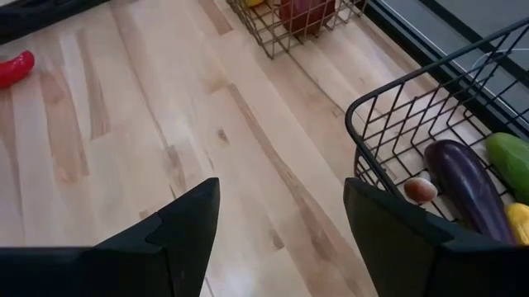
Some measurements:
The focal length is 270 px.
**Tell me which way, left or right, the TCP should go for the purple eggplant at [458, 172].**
Right.

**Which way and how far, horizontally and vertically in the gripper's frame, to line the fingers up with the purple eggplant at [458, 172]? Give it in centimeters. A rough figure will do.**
Right by 18 cm, down by 6 cm.

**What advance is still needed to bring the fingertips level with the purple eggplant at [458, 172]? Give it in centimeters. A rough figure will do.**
14 cm.

